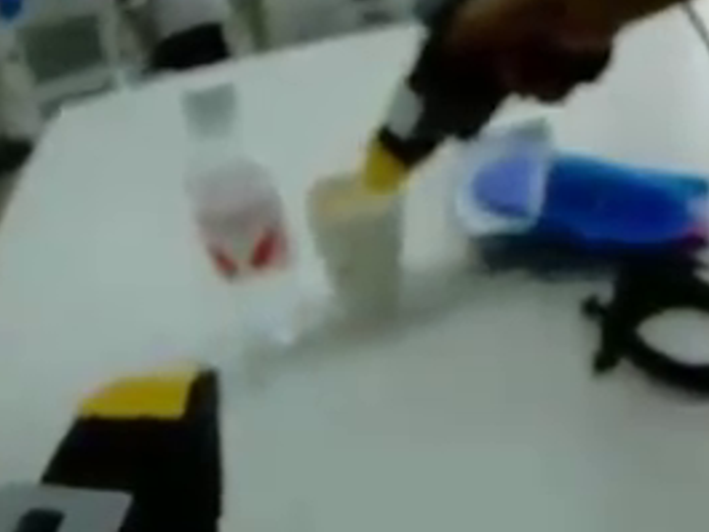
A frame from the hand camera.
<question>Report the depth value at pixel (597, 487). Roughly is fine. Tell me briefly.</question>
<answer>The camera sees pixel (597, 487) at a depth of 0.25 meters.</answer>
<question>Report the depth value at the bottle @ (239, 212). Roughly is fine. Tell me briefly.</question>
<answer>The camera sees the bottle @ (239, 212) at a depth of 0.33 meters.</answer>
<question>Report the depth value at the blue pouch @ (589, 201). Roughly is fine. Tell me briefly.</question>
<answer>The camera sees the blue pouch @ (589, 201) at a depth of 0.40 meters.</answer>
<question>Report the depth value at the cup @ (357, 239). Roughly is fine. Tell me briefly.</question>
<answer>The camera sees the cup @ (357, 239) at a depth of 0.35 meters.</answer>
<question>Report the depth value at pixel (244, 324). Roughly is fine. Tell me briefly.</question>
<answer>The camera sees pixel (244, 324) at a depth of 0.41 meters.</answer>
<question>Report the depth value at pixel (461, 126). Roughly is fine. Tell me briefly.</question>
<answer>The camera sees pixel (461, 126) at a depth of 0.34 meters.</answer>
